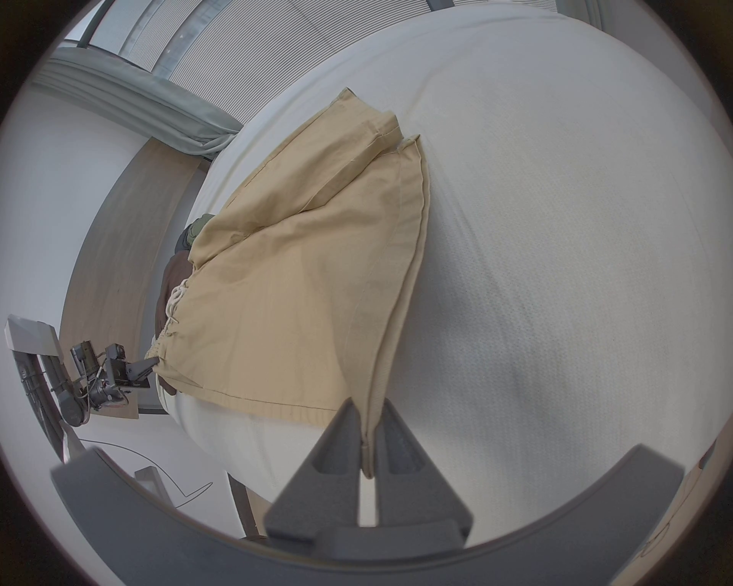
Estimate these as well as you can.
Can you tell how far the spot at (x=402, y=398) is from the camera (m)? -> 0.112
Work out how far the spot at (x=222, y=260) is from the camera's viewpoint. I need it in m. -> 0.230
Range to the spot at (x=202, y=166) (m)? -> 0.890
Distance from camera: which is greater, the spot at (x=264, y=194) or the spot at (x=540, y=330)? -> spot at (x=264, y=194)
